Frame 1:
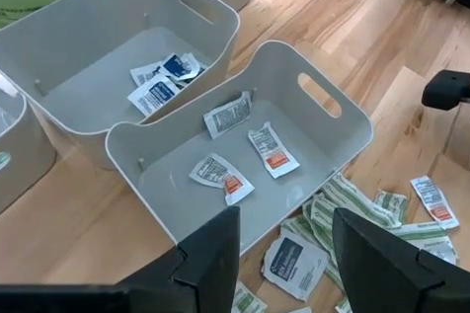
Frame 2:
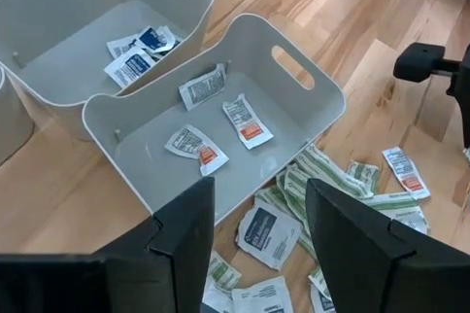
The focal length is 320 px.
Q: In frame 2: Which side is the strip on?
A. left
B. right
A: B
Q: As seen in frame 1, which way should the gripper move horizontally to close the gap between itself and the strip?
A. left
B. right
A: B
